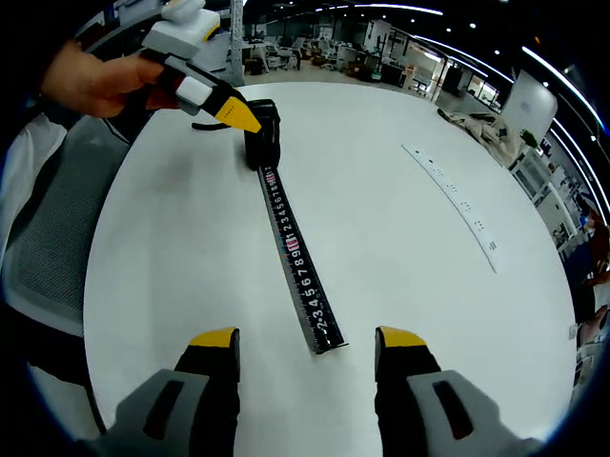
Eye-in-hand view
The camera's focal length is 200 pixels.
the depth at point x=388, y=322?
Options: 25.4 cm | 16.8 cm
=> 16.8 cm
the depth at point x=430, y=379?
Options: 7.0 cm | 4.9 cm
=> 4.9 cm
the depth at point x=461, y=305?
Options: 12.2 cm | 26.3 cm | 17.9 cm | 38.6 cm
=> 17.9 cm
